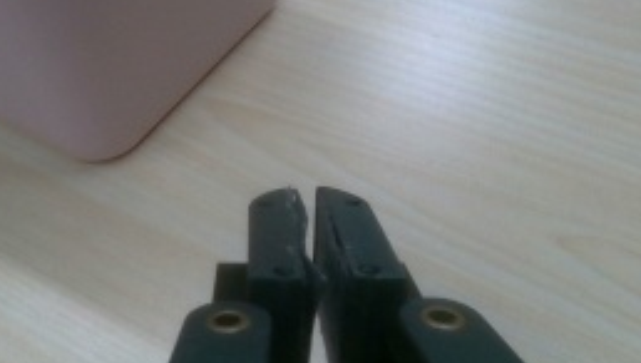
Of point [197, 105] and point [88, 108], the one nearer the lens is point [88, 108].
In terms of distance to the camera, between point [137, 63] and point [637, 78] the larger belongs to point [637, 78].
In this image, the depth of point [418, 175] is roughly 212 mm.
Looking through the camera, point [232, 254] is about 182 mm away.
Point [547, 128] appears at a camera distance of 233 mm.
